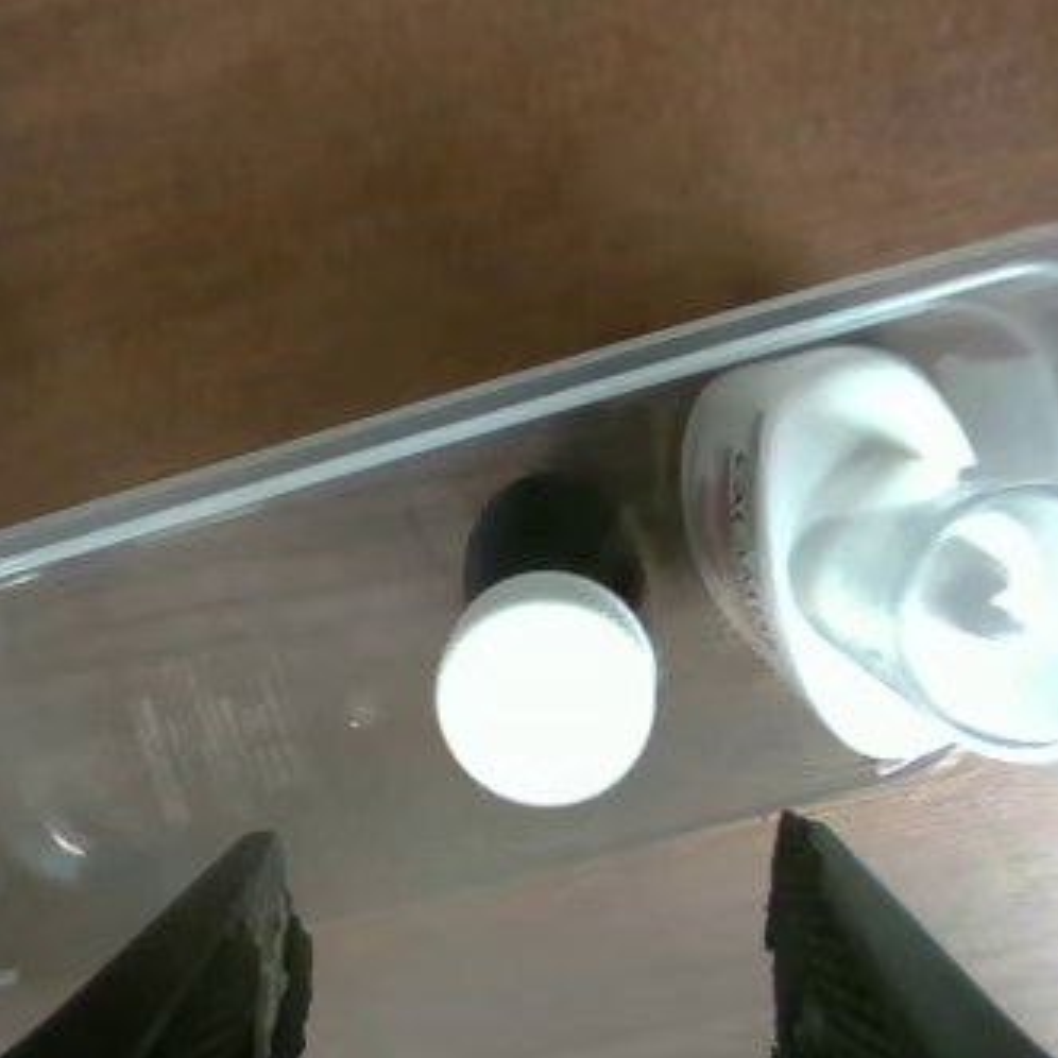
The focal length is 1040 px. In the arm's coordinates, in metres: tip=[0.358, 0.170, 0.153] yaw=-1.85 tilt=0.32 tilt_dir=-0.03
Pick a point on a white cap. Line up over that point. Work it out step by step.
White cap: pixel (549, 677)
Where the gripper would land: (520, 700)
Gap right in the image ≈ 0.004 m
Gap up in the image ≈ 0.003 m
Image right, in the arm's axes = (cos(yaw), sin(yaw)) = (cos(-1.85), sin(-1.85)) = (-0.276, -0.961)
Image up, in the arm's axes = (-sin(yaw), cos(yaw)) = (0.961, -0.276)
Move = gap right × image right + gap up × image up = 0.004 × (-0.276, -0.961) + 0.003 × (0.961, -0.276) = (0.002, -0.005) m
Goal = tip + move = (0.358, 0.170) + (0.002, -0.005) = (0.360, 0.165) m
Length of the move = √(0.002² + (-0.005)²) = 0.005 m
Already lined up (within 0.02 m)? 0.005 < 0.02, so yes
